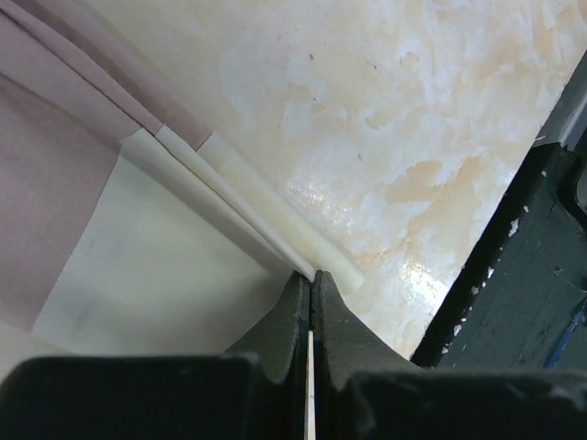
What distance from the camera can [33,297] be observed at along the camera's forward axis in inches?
4.83

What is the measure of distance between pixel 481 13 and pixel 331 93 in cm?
8.3

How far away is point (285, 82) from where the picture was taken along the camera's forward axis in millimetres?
149

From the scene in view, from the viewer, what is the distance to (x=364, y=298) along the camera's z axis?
6.52 inches

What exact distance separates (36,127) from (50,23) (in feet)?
0.096

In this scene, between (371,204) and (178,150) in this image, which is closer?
(178,150)

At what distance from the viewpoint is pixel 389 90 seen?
165mm

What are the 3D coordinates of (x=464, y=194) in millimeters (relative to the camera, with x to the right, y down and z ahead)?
(74, -11, 182)

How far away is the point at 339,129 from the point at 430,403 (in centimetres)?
13.5

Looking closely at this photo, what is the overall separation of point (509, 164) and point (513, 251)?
4.0 cm

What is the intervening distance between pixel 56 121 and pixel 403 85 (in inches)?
4.77

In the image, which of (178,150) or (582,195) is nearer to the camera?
(178,150)

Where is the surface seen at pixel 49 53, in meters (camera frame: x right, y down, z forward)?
(-0.066, -0.045, 0.120)

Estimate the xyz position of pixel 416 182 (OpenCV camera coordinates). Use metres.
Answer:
(0.050, -0.015, 0.172)

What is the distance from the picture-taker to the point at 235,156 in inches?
5.60

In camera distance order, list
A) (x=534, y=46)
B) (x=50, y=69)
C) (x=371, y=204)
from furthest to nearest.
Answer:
(x=534, y=46), (x=371, y=204), (x=50, y=69)

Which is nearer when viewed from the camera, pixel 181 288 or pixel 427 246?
pixel 181 288

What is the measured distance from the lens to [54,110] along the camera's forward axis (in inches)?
4.78

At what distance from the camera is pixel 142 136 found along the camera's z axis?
5.02 inches

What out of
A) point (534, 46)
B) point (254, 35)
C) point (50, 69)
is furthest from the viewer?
point (534, 46)

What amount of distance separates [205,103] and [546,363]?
194mm

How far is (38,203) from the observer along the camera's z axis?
121mm

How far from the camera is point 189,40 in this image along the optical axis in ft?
0.449
